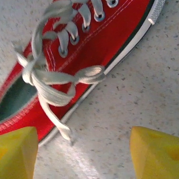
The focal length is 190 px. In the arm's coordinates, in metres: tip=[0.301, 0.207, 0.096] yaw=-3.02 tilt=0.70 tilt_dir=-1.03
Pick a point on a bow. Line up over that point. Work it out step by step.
Bow: at (44, 75)
Where the gripper would land: (113, 118)
Gap right in the picture ≈ -0.029 m
Gap up in the picture ≈ 0.033 m
Picture right, in the arm's axes = (cos(yaw), sin(yaw)) = (cos(-3.02), sin(-3.02)) = (-0.993, -0.121)
Picture up, in the arm's axes = (-sin(yaw), cos(yaw)) = (0.121, -0.993)
Move = gap right * picture right + gap up * picture up = -0.029 * (-0.993, -0.121) + 0.033 * (0.121, -0.993) = (0.033, -0.029) m
Goal = tip + move = (0.301, 0.207) + (0.033, -0.029) = (0.334, 0.178) m
Distance to move = sqrt(0.033^2 + (-0.029)^2) = 0.044 m
Lined up before the move (within 0.02 m)? 0.044 >= 0.02, so no
